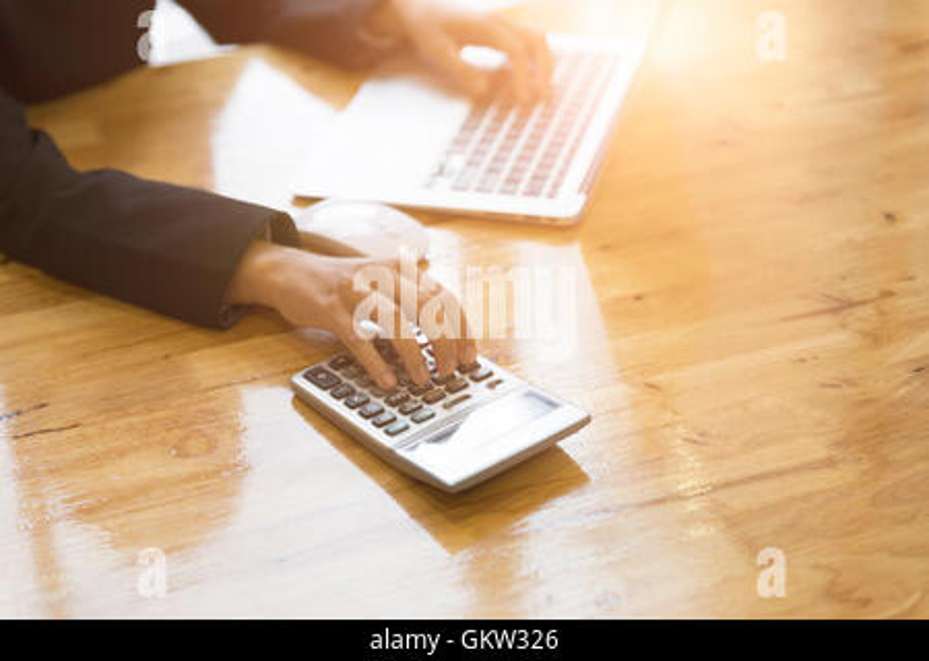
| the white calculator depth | 95.6 cm |
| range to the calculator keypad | 98.3 cm |
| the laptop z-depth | 124.5 cm |
